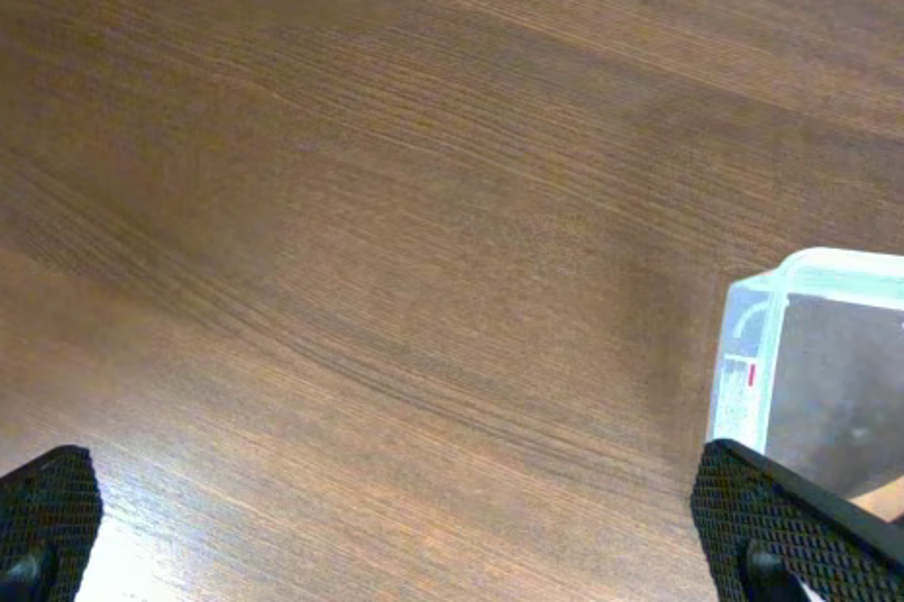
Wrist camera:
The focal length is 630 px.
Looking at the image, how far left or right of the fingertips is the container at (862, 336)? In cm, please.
Right 28.6 cm.
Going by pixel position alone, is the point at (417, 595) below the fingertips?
Yep.
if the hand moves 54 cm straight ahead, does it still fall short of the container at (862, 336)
Nope.
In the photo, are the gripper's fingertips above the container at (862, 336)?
Nope.
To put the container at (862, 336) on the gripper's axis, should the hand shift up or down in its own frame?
Down.
